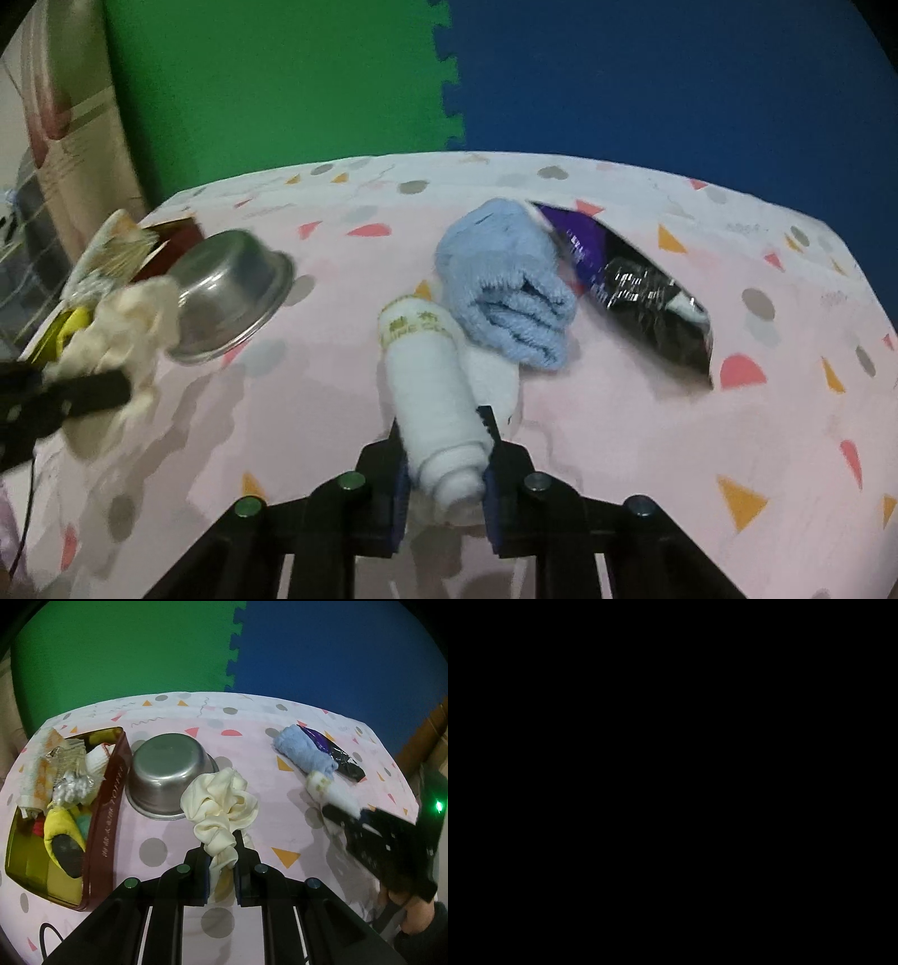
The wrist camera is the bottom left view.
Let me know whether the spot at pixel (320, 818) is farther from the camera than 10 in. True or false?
False

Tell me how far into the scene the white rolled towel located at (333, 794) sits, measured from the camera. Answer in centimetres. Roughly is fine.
Roughly 18 cm from the viewpoint.

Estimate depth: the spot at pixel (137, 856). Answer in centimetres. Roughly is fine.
Depth: 16 cm.

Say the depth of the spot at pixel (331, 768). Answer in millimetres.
Roughly 221 mm.

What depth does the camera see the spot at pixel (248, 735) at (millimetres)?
293 mm or so.

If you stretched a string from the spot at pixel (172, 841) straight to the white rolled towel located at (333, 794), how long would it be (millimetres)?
Best guess: 192 mm.

